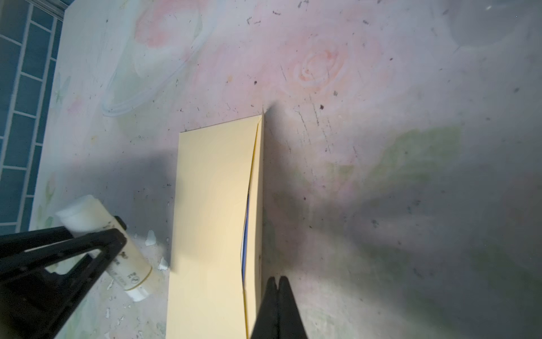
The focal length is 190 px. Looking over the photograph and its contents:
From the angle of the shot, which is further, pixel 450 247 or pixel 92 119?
pixel 92 119

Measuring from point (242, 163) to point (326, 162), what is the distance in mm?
73

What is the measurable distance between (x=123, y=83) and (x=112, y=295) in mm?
286

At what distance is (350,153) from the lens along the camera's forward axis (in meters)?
0.130

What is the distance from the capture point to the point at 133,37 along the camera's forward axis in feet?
0.971

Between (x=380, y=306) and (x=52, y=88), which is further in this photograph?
(x=52, y=88)

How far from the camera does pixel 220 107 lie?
7.56 inches

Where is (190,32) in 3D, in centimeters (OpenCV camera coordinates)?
(-10.2, -16.2, 22.9)

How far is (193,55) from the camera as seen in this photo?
22.1 centimetres

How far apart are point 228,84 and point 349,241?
17.0cm

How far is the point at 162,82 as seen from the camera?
0.246 meters

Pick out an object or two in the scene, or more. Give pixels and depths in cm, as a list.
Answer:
- white glue stick (132,270): 16.1 cm
- letter (245,234): 16.0 cm

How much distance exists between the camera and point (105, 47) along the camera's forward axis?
1.122 ft

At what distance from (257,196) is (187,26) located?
224 mm

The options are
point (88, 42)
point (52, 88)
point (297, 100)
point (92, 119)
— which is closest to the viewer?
point (297, 100)

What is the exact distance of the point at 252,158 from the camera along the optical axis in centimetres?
16.5

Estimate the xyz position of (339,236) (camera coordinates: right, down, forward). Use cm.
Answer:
(4.2, 3.7, 12.7)

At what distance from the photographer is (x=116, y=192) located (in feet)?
0.891
